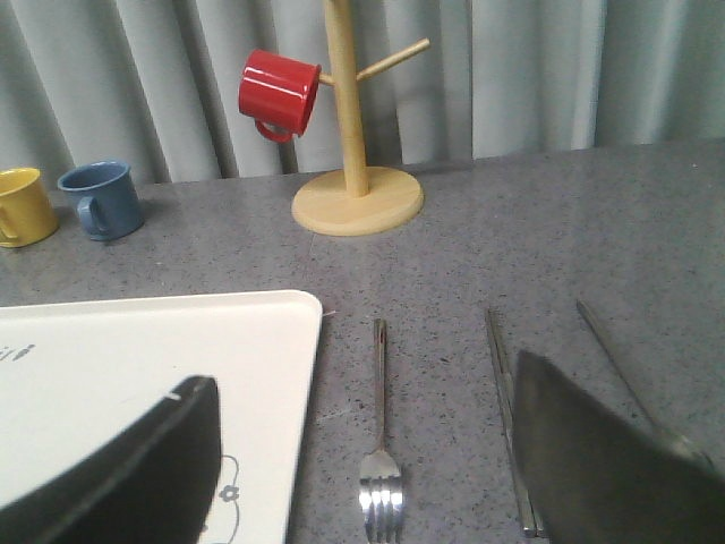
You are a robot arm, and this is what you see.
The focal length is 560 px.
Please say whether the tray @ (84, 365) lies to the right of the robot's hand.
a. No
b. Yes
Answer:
a.
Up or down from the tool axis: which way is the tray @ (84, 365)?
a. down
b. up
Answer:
a.
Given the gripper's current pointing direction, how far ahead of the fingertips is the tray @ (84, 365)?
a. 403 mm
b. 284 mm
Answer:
b.
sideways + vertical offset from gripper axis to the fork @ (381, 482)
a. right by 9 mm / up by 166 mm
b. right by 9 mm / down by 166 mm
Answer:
b.
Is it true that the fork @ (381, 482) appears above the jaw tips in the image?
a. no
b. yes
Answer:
a.
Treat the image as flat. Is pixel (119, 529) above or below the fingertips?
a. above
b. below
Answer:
b.
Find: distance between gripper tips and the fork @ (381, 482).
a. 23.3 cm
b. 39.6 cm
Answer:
a.
